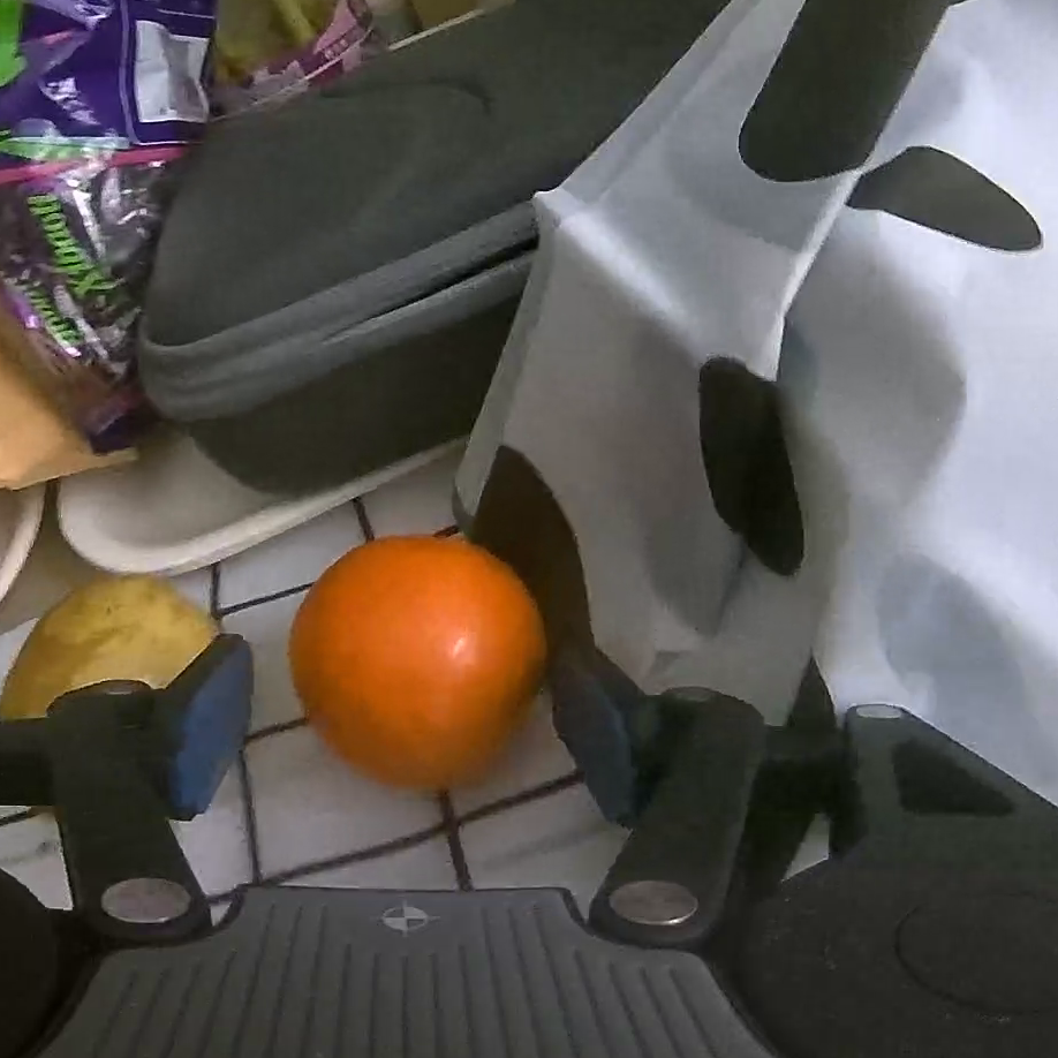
what is distance of the white tray near (167,509) to the camera -> It's roughly 9.9 in from the lens.
The orange width? -> Around 1.9 in across.
Let me know the depth of the orange. -> Around 6.0 in.
